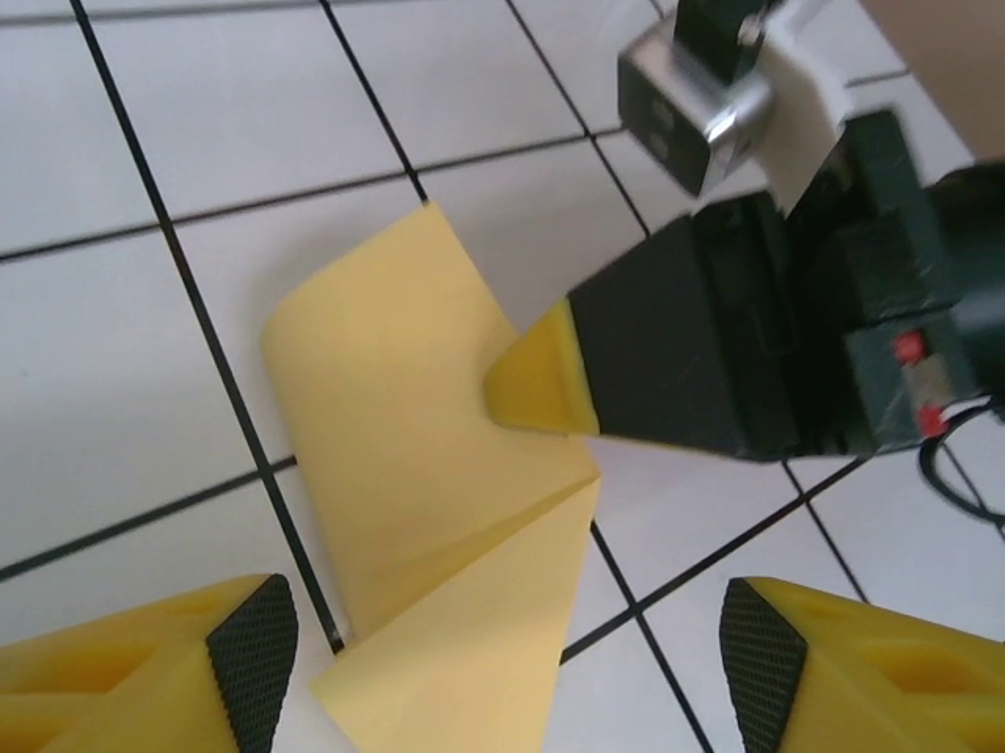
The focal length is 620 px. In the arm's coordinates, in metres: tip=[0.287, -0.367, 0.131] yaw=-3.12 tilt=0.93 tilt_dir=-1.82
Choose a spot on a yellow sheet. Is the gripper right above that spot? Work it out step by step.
Yellow sheet: pixel (456, 516)
Spot straight below the gripper: (405, 625)
Gap right in the picture ≈ 0.013 m
Gap up in the picture ≈ 0.028 m
Picture right, in the arm's axes = (cos(yaw), sin(yaw)) = (cos(-3.12), sin(-3.12)) = (-1.000, -0.022)
Picture up, in the arm's axes = (-sin(yaw), cos(yaw)) = (0.022, -1.000)
Move = gap right × picture right + gap up × picture up = 0.013 × (-1.000, -0.022) + 0.028 × (0.022, -1.000) = (-0.012, -0.028) m
Goal = tip + move = (0.287, -0.367) + (-0.012, -0.028) = (0.275, -0.395) m
Length of the move = √((-0.012)² + (-0.028)²) = 0.030 m
Lined up (within 0.02 m)? 0.030 ≥ 0.02, so no
